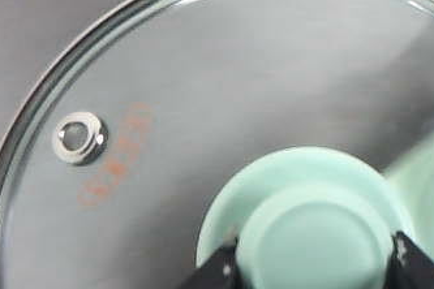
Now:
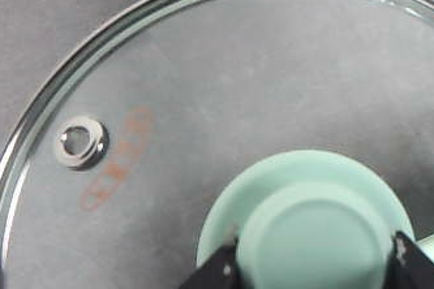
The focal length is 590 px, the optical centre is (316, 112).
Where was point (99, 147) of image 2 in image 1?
moved
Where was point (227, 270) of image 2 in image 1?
on the gripper
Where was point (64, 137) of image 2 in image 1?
moved
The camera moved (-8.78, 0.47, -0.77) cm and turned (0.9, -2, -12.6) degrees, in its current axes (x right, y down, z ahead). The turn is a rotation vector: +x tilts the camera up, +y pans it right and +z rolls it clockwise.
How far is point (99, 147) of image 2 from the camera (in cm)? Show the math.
Match in image 1: it moved, so can't triangulate
Depth by eye ≈ 15.3 cm
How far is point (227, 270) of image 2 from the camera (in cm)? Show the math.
Match in image 1: it moves with the camera, so can't triangulate
Depth by eye ≈ 10.4 cm
